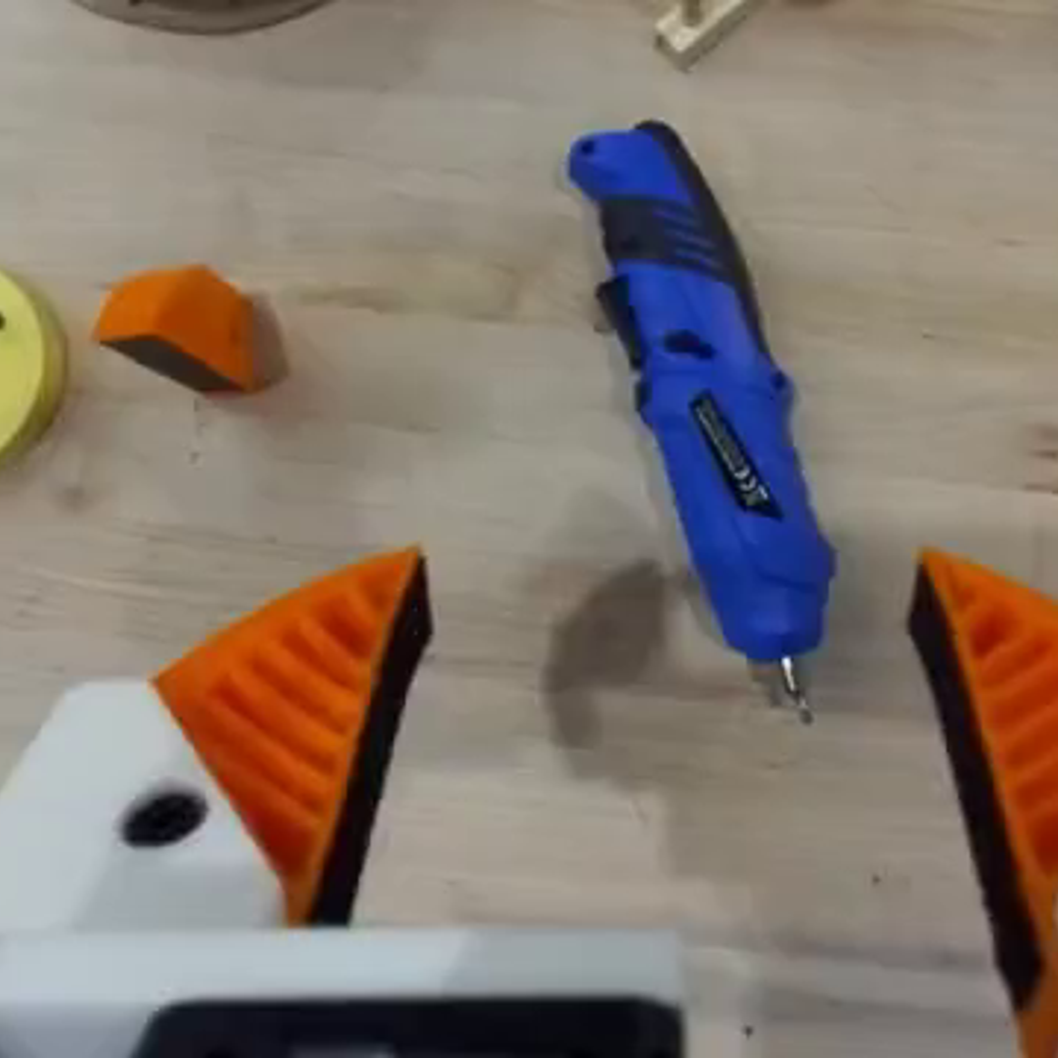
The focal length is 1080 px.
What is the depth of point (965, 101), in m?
0.426
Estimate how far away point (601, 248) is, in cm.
42.3
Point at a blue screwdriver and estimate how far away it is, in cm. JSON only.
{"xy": [712, 456], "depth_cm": 37.1}
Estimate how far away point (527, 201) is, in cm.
42.5
